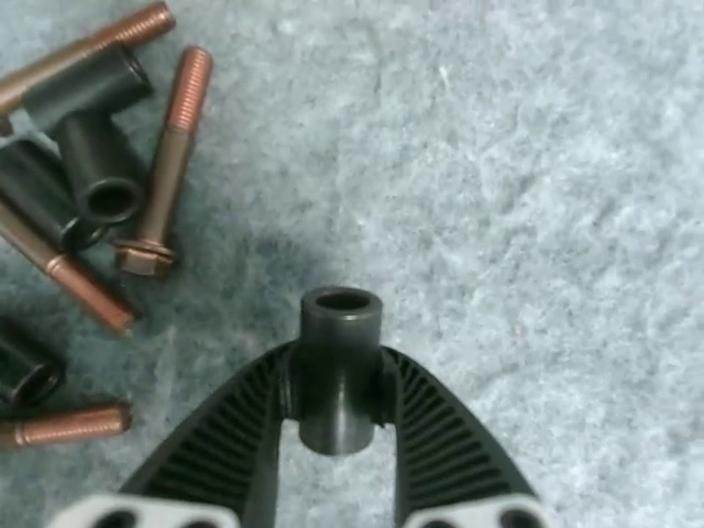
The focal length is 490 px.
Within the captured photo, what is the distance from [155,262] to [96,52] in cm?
6.9

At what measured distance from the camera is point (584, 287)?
148mm

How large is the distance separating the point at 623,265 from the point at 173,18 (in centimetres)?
16.1

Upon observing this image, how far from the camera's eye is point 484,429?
94 millimetres

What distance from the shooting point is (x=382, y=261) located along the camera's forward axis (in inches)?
5.98

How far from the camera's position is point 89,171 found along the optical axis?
13.8 cm

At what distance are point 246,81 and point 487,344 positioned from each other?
113 mm

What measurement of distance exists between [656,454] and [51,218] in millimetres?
187

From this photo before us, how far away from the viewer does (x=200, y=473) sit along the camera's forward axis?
0.268 ft

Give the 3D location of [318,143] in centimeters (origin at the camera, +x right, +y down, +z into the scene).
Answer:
(-1.5, -3.9, 15.8)

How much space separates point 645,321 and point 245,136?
134mm

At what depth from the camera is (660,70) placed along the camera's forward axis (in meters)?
0.15

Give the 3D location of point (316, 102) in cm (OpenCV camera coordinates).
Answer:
(-1.6, -5.2, 16.0)

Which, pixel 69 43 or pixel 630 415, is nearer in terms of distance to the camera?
pixel 630 415

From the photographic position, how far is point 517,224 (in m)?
0.15

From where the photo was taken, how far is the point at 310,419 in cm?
11.4

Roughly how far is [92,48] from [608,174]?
16.5 cm

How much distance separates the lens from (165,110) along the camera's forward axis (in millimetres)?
156

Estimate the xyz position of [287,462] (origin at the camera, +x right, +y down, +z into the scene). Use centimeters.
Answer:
(-2.3, 5.8, 14.7)

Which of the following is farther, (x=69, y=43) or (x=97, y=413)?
(x=69, y=43)
